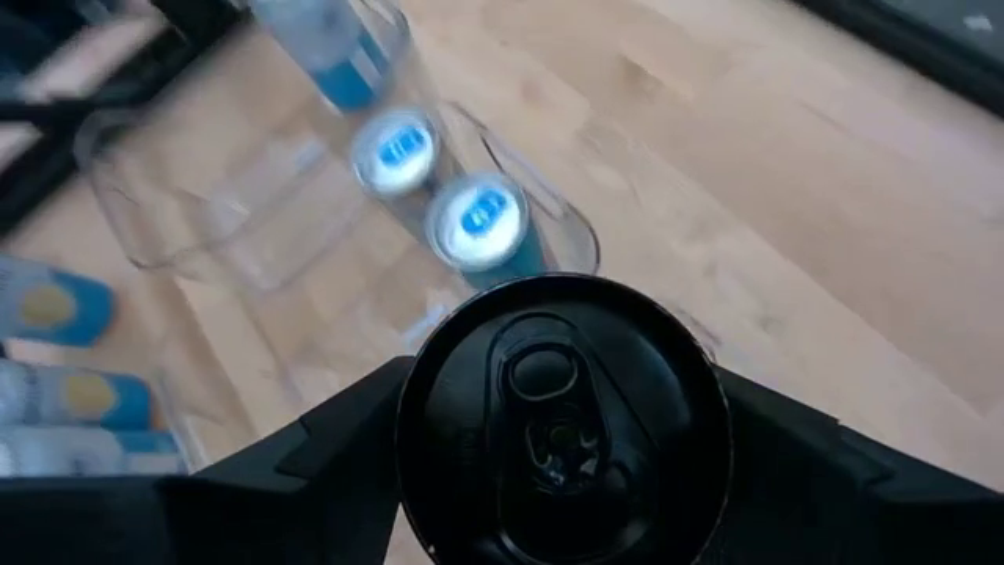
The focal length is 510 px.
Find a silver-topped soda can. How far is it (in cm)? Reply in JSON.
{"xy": [482, 234], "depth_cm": 24.3}
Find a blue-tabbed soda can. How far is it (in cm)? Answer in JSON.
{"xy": [57, 305], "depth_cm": 42.6}
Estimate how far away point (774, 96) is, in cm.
37.0
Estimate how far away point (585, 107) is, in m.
0.409
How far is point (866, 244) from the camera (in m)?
0.324
